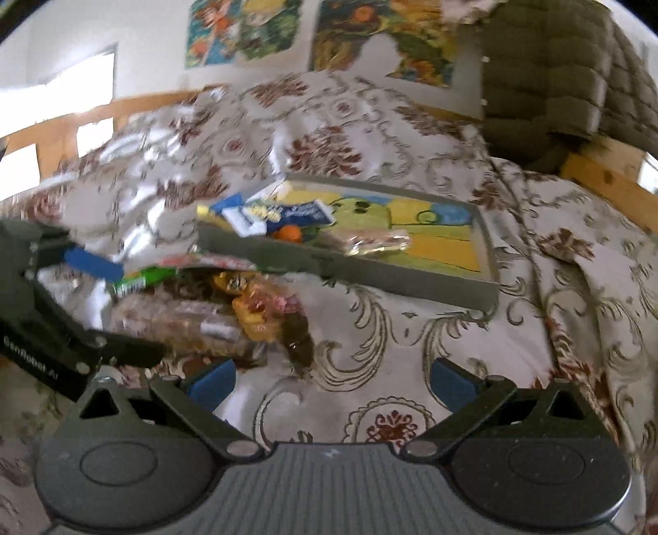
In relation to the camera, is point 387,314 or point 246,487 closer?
point 246,487

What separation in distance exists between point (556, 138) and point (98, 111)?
105.8 cm

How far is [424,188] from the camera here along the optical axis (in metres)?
0.543

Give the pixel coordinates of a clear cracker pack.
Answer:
(180, 321)

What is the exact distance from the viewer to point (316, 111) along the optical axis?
61.4 centimetres

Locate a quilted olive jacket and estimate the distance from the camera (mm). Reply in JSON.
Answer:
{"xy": [554, 82], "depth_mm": 423}

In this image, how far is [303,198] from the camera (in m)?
0.498

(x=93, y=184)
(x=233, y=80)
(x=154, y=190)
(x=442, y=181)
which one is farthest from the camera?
(x=233, y=80)

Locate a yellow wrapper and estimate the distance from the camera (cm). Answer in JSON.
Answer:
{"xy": [255, 309], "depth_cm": 24.1}

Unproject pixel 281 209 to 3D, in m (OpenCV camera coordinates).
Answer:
(-0.063, -0.093, 0.363)

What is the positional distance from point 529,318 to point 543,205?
29.5cm

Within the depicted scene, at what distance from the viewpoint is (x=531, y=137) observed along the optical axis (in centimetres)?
55.1

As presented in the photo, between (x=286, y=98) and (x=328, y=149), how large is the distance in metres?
0.220

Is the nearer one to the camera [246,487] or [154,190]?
[246,487]

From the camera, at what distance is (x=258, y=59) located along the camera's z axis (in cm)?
90.4

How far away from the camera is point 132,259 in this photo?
11.03 inches

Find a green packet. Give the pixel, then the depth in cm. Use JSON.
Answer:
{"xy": [144, 277], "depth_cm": 25.4}

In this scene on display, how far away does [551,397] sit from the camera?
62 mm

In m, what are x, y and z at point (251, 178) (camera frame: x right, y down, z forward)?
(-0.149, -0.196, 0.523)

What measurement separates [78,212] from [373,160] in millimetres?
528

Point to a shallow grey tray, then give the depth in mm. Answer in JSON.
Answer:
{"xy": [370, 275], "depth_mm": 293}

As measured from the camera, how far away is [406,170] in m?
0.561
